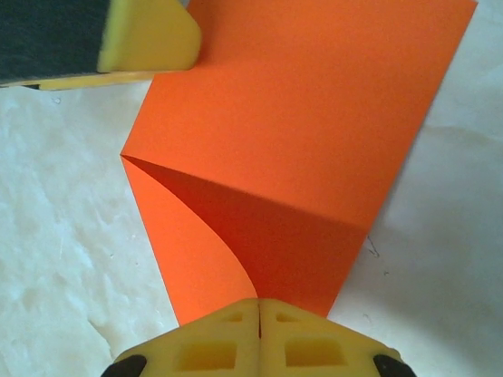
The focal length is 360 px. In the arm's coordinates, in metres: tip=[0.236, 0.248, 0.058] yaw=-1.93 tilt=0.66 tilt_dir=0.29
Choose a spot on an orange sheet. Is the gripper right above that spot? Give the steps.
Orange sheet: at (265, 152)
Where the gripper would land: (306, 284)
Gap right in the image ≈ -0.015 m
Gap up in the image ≈ 0.050 m
Image right, in the arm's axes = (cos(yaw), sin(yaw)) = (cos(-1.93), sin(-1.93)) = (-0.352, -0.936)
Image up, in the arm's axes = (-sin(yaw), cos(yaw)) = (0.936, -0.352)
Move = gap right * image right + gap up * image up = -0.015 * (-0.352, -0.936) + 0.050 * (0.936, -0.352) = (0.052, -0.004) m
Target = tip + move = (0.236, 0.248) + (0.052, -0.004) = (0.288, 0.244) m
Length of the move = sqrt(0.052^2 + (-0.004)^2) = 0.052 m
Lined up (within 0.02 m)? 0.052 >= 0.02, so no
